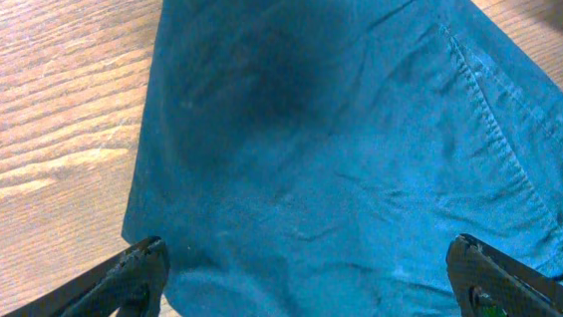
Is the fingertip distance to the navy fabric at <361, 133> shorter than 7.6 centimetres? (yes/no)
No
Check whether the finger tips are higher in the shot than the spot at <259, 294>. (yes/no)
Yes
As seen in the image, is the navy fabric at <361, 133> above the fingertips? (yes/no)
Yes
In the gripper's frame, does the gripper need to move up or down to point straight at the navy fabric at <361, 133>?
Down
